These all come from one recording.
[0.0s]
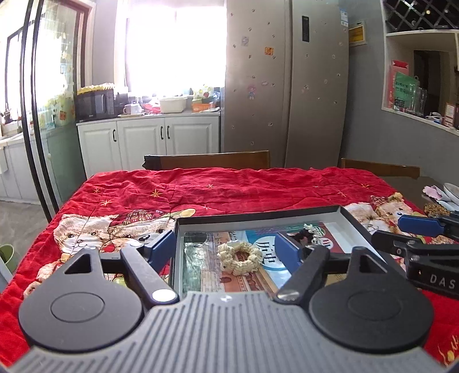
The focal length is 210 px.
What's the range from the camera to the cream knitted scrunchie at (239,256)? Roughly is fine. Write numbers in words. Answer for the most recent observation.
thirty centimetres
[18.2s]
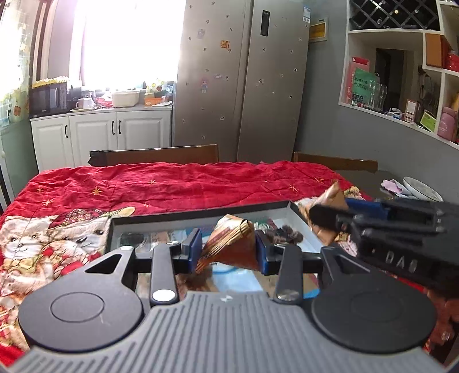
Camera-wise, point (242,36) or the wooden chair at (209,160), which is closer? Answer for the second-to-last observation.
the wooden chair at (209,160)
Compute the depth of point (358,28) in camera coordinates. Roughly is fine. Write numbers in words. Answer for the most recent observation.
eighty-nine centimetres
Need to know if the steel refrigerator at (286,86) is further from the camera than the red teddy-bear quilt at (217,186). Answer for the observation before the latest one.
yes
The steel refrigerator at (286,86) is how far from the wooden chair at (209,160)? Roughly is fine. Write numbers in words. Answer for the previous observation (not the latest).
eighty-eight centimetres
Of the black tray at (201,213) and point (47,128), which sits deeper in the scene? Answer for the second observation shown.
point (47,128)
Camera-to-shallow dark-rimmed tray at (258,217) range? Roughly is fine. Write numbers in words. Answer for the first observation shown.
thirty-seven centimetres
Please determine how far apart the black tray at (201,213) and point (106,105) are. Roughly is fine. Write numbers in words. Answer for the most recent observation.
one hundred sixty-seven centimetres
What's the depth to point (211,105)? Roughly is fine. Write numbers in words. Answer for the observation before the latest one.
one hundred seventy-four centimetres
